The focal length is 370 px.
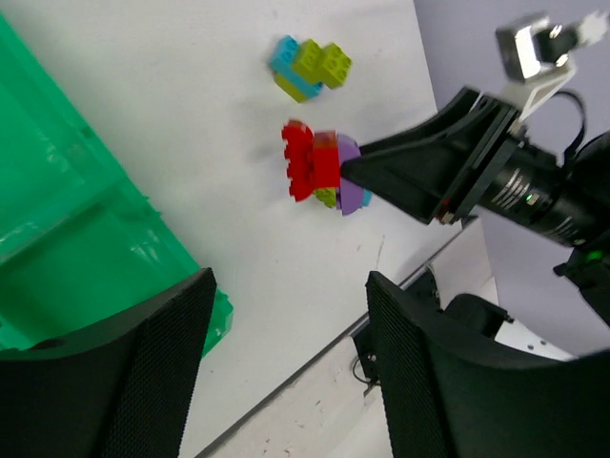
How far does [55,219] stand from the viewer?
22.6 cm

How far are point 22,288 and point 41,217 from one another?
9.6 cm

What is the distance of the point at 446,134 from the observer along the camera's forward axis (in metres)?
0.268

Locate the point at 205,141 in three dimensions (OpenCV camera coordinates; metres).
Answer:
(-0.099, -0.090, 0.376)

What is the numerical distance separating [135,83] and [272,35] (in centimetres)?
17.2

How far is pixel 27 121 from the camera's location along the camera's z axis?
0.279 meters

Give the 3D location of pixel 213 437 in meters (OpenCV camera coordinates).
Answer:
(-0.095, 0.216, 0.387)

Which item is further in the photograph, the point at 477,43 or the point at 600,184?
the point at 477,43

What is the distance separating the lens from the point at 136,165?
335mm

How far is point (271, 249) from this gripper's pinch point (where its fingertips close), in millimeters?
281

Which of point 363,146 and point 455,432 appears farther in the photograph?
point 363,146

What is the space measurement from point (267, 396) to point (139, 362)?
382 millimetres

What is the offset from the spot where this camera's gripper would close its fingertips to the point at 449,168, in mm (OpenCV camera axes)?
(115, -65, 129)

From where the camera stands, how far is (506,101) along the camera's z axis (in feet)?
0.909

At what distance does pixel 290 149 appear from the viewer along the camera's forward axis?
0.973 ft

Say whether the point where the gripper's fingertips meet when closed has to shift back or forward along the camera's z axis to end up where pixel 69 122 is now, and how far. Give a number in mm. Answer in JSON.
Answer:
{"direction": "forward", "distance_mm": 83}

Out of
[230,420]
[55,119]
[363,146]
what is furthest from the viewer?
[230,420]

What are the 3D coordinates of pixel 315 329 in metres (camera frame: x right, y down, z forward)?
(0.014, 0.124, 0.473)

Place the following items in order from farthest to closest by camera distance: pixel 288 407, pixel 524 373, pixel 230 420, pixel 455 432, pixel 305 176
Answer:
1. pixel 288 407
2. pixel 230 420
3. pixel 305 176
4. pixel 455 432
5. pixel 524 373

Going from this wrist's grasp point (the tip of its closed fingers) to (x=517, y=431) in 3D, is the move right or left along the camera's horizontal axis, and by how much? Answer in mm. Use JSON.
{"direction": "right", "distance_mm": 35}

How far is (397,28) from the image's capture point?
0.563 metres

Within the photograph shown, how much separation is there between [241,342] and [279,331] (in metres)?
0.051

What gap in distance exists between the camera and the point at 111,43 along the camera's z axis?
0.320 m

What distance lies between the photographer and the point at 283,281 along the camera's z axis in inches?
17.34

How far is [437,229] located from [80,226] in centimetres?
53.9

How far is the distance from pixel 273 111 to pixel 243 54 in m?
0.066

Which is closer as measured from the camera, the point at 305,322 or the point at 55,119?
the point at 55,119
